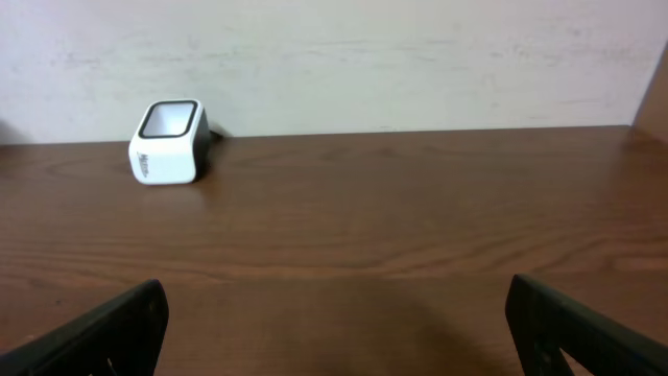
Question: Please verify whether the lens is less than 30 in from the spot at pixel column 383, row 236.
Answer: yep

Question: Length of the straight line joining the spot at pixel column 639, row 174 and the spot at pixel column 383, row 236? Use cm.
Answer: 38.0 cm

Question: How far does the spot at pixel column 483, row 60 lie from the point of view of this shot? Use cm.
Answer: 55.3 cm

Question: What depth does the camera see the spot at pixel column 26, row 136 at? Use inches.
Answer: 24.4 in

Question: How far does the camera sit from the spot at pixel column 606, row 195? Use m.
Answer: 0.419 m

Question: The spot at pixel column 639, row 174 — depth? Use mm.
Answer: 457 mm

